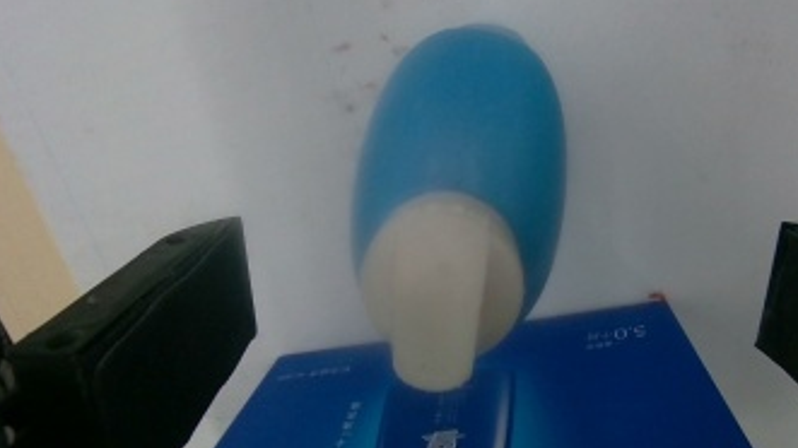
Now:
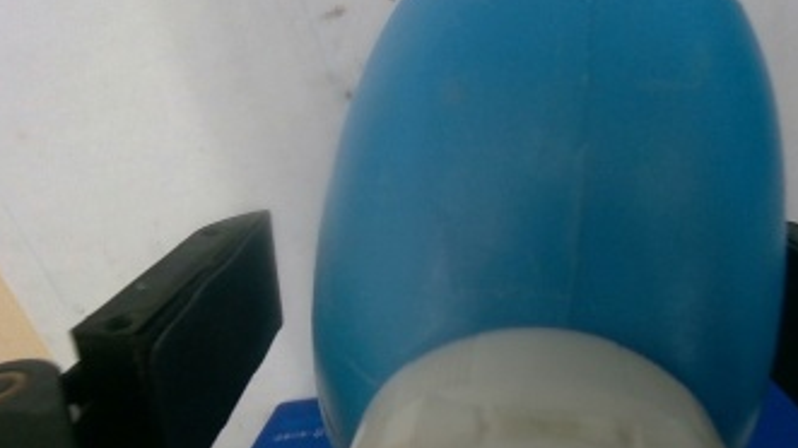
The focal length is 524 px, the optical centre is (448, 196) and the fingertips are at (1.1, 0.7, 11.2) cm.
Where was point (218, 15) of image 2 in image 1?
[253, 44]
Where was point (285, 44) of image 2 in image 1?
[304, 68]
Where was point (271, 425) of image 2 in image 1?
[273, 371]
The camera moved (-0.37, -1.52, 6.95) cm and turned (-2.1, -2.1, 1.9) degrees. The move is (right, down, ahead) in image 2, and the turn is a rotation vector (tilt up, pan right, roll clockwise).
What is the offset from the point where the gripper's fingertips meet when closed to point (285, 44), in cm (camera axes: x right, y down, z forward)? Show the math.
Same point in image 1: (304, 68)
Lens distortion: small
Without the rotation = (304, 68) rotated by (2.1, 2.1, -1.9) degrees = (319, 53)
Parallax in x = 319 - 285 = 34 px
Pixels from centre = 319 - 448 = -129 px
Depth = (focal length × move right - pixels from centre × move ahead) / parallax = (524 × (-0.37) - (-129) × 6.95) / 34 = (-193.88 - (-896.55)) / 34 = 702.67 / 34 = 20.7 cm
Right of the camera = (x - centre x) × depth / focal length = (285 - 448) × 20.7 / 524 = -6.4 cm
Down from the camera = (y - centre y) × depth / focal length = (44 - 196) × 20.7 / 524 = -6.0 cm
Offset = (right, down, depth) - fingertips = (-6.4, -6.0, 20.7) - (1.1, 0.7, 11.2) = (-7.5, -6.7, 9.5) cm
Would closing now pinch that exact spot? no
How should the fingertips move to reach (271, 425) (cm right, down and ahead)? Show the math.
Same point in image 1: (273, 371)
Lens distortion: small
Without the rotation = (273, 371) rotated by (2.1, 2.1, -1.9) degrees = (301, 353)
Parallax in y = 353 - 425 = -72 px
Pixels from centre = 353 - 196 = 157 px
Depth = (focal length × move down - pixels from centre × move ahead) / parallax = (524 × (-1.52) - 157 × 6.95) / (-72) = (-796.48 - 1091.15) / (-72) = -1887.63 / (-72) = 26.2 cm
Right of the camera = (x - centre x) × depth / focal length = (271 - 448) × 26.2 / 524 = -8.8 cm
Down from the camera = (y - centre y) × depth / focal length = (425 - 196) × 26.2 / 524 = 11.5 cm
Offset = (right, down, depth) - fingertips = (-8.8, 11.5, 26.2) - (1.1, 0.7, 11.2) = (-9.9, 10.8, 15.0) cm
Would closing now pinch that exact spot? no
